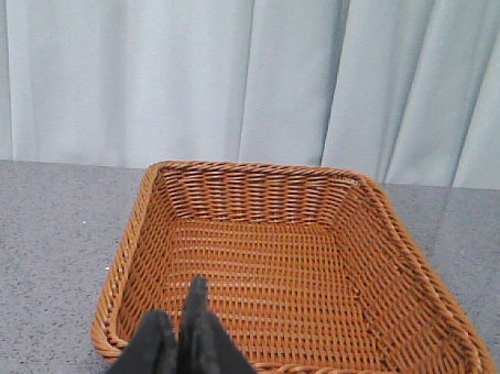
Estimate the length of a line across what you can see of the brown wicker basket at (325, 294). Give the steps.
Actual size ≈ 26.0 cm
Opposite edges: (123, 235), (477, 335)
Size in the image = √((477 − 123)² + (335 − 235)²) = 368 px
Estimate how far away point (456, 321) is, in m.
0.357
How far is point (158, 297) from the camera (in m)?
0.448
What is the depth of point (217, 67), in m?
0.695
